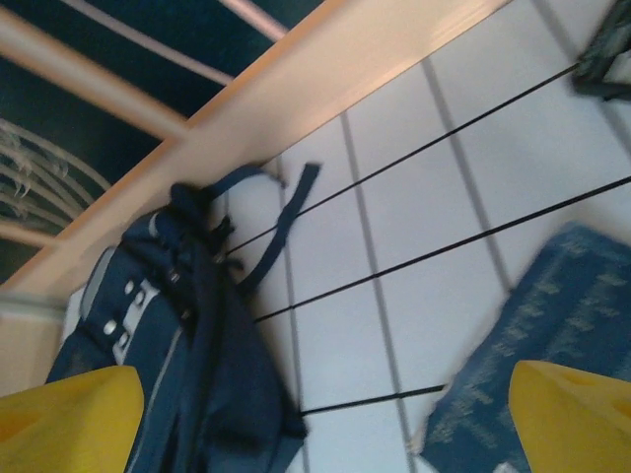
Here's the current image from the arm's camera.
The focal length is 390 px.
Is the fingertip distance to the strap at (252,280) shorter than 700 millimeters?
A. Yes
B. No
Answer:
A
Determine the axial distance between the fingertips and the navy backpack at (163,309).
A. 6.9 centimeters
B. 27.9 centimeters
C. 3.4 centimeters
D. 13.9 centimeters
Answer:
B
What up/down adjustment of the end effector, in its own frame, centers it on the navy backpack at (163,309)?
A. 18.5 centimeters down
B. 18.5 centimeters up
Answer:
A
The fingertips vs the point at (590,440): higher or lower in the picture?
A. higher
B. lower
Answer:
A
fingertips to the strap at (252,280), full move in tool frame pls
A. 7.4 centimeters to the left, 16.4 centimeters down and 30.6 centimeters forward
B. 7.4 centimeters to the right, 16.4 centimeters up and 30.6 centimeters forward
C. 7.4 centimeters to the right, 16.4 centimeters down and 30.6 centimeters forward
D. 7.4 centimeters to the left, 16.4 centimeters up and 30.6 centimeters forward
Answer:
A
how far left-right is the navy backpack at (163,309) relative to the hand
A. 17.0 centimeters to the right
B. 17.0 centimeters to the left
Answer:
B
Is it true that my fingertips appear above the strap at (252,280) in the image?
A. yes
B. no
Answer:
B
